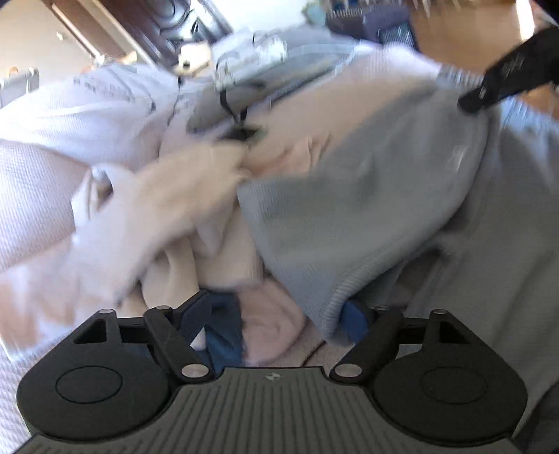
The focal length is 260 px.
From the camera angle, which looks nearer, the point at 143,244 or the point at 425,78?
the point at 143,244

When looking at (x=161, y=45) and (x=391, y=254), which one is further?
(x=161, y=45)

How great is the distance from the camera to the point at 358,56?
1.346 feet

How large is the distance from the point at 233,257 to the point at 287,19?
346.4 centimetres

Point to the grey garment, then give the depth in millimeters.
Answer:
(349,210), 201 millimeters

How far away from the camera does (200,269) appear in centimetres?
25.8

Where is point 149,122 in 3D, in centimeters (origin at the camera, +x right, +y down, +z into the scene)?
(-35.0, -31.7, 64.4)

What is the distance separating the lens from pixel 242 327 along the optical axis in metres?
0.248

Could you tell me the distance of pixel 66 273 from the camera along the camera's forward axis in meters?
0.220

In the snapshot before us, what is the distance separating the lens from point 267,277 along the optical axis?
0.258m

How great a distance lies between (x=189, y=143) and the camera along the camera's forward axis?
0.547 metres

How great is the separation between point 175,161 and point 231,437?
29.2 cm

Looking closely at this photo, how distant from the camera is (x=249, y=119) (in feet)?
1.662

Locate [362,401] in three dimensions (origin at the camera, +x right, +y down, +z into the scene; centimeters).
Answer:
(2.1, 3.8, 4.8)

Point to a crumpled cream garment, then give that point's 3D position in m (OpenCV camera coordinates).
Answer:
(168, 210), at (-0.095, -0.021, 0.226)

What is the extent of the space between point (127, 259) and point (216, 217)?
9.7 cm

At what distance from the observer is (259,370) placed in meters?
0.061

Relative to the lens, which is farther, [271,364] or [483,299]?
[271,364]

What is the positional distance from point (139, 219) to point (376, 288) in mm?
209
